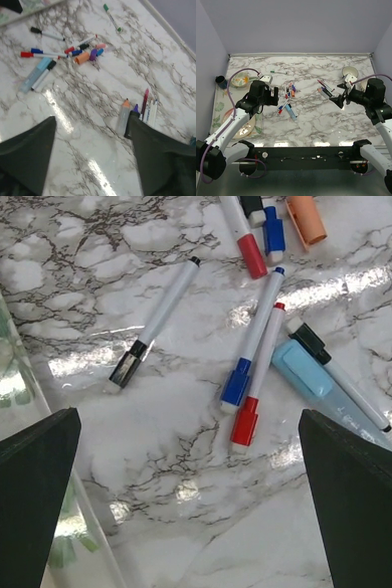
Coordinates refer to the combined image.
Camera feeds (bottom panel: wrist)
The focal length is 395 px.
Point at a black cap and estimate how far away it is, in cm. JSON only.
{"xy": [125, 370], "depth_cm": 26.4}
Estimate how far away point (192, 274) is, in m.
0.276
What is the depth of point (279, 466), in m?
0.289
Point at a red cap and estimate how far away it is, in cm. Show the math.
Pixel: (244, 422)
Opposite edges: (239, 444), (252, 397)
Size in pixels = √((252 − 239)² + (444 − 397)²) = 49 px
Real size ≈ 3.4 cm
Depth = focal length × real size ÷ size in pixels = 395 × 3.4 ÷ 49 = 27.4 cm
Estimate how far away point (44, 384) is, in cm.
27.0
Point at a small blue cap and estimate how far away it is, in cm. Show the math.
Pixel: (274, 231)
Opposite edges: (271, 206), (276, 262)
Size in pixels = √((276 − 271)² + (262 − 206)²) = 56 px
Real size ≈ 4.1 cm
Depth = focal length × real size ÷ size in pixels = 395 × 4.1 ÷ 56 = 28.9 cm
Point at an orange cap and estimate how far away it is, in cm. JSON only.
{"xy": [306, 214], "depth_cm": 27.3}
